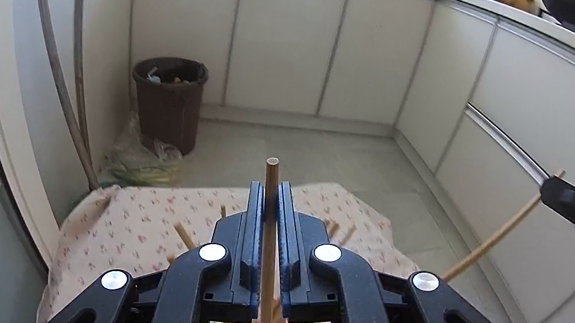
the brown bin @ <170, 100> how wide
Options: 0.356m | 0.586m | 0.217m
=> 0.217m
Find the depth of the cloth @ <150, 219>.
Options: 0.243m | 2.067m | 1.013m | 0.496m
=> 0.496m
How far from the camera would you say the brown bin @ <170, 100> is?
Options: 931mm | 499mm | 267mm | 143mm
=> 931mm
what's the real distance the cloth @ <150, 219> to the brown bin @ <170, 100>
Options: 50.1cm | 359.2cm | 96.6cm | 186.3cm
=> 50.1cm
